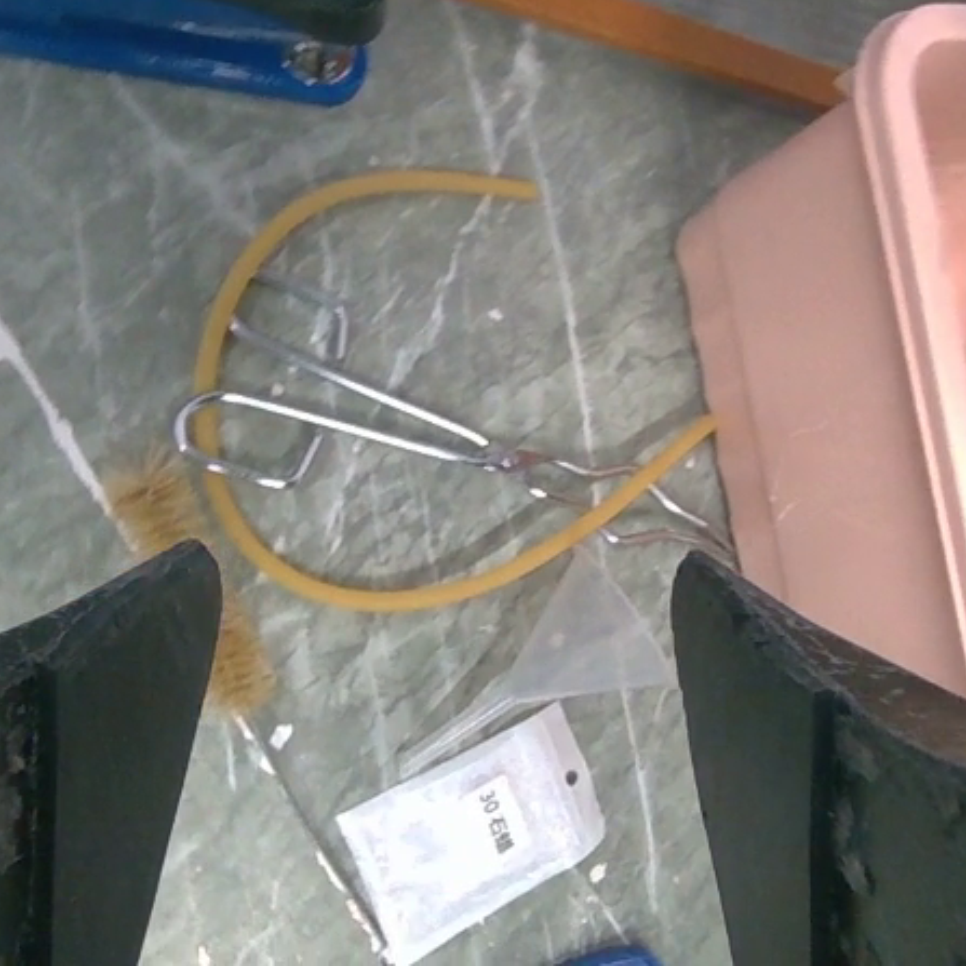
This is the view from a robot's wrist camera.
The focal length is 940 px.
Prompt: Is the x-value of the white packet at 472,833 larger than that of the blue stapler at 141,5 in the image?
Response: yes

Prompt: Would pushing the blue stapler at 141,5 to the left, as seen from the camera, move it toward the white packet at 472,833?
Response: no

